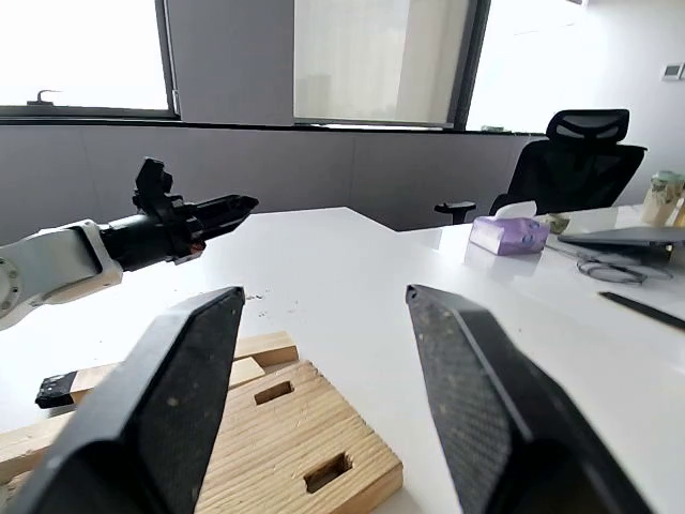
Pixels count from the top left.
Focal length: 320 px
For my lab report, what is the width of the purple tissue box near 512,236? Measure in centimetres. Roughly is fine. 7cm.
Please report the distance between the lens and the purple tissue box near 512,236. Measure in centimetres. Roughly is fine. 67cm.
